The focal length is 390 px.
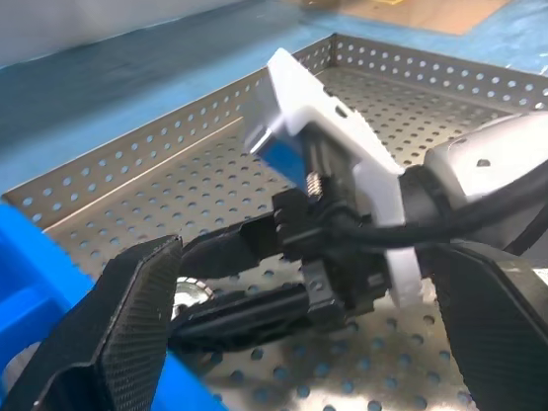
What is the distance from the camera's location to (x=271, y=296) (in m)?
0.154

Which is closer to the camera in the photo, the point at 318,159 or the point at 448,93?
the point at 318,159

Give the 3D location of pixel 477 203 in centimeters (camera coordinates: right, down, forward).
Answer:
(4.5, 0.0, 8.5)

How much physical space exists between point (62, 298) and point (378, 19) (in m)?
0.626

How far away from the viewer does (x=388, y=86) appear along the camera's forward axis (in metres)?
0.437

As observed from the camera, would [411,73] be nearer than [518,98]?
No

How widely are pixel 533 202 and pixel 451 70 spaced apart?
14.87 inches

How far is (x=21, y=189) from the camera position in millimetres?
252

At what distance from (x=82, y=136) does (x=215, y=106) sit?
0.446 feet

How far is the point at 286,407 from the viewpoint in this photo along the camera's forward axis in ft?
0.573

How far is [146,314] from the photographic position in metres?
0.075

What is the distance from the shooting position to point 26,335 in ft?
0.574

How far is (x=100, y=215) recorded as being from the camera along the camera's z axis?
28.6 cm

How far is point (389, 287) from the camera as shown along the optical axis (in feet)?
0.520

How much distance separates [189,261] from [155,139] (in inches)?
6.34

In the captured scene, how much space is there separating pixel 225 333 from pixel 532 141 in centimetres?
14.1

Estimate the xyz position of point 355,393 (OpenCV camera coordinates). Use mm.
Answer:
(39, 89, 179)

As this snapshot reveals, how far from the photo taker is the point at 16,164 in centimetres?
34.0

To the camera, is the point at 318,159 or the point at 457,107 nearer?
the point at 318,159

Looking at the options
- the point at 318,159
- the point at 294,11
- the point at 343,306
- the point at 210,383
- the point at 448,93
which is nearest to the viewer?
the point at 318,159

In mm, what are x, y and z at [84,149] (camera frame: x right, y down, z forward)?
(-178, -52, 355)

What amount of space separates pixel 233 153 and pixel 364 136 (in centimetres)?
22.2

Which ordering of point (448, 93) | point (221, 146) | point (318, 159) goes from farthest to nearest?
point (448, 93) > point (221, 146) > point (318, 159)
